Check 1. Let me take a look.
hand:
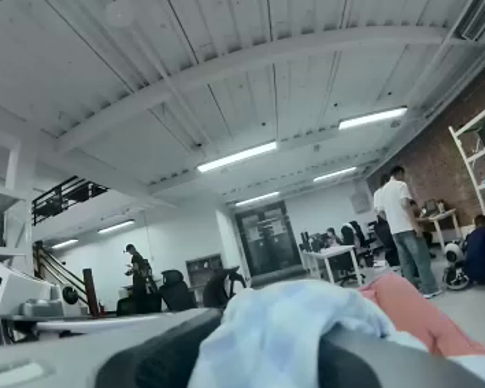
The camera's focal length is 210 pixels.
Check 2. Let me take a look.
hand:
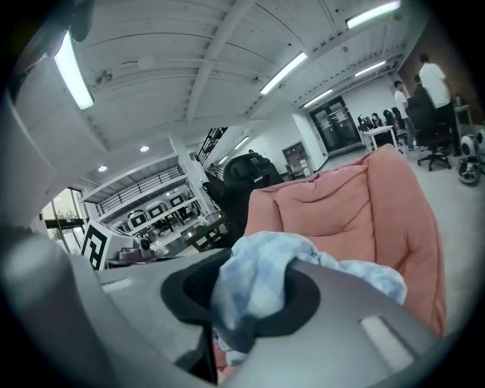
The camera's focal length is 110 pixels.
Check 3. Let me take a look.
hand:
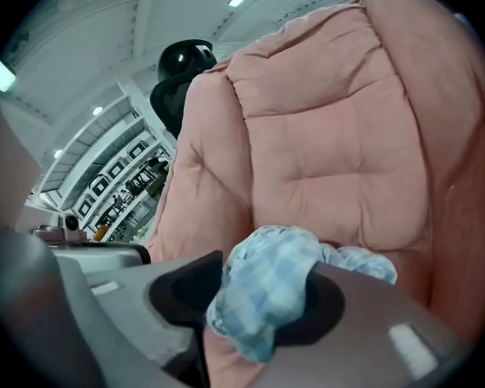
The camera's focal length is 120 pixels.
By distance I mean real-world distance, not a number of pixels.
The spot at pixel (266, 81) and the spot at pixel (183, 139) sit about 0.23 metres from each other.
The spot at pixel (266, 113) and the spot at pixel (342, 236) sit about 0.30 metres from each other.
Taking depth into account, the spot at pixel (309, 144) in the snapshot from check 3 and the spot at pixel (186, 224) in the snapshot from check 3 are 0.28 metres apart.
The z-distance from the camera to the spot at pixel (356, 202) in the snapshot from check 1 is 4.75 metres.
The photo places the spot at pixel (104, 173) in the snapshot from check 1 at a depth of 2.93 metres.
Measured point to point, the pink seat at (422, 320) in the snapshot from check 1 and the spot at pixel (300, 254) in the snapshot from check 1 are 4.39 metres apart.
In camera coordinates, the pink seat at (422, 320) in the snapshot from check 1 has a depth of 0.51 metres.
